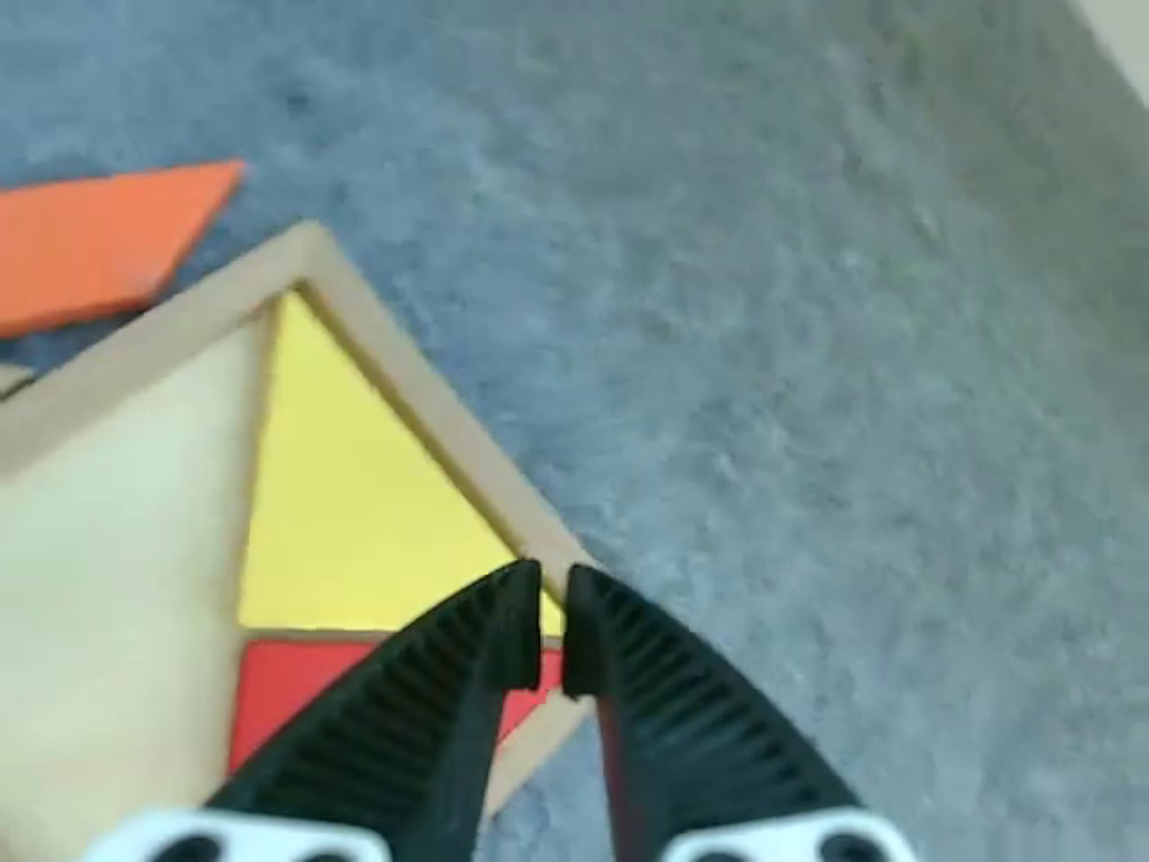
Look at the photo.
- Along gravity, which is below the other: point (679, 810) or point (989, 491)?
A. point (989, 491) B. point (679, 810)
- A. point (989, 491)
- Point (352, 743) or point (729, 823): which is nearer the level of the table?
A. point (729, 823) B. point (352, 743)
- B. point (352, 743)
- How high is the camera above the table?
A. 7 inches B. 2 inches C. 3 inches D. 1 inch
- A. 7 inches
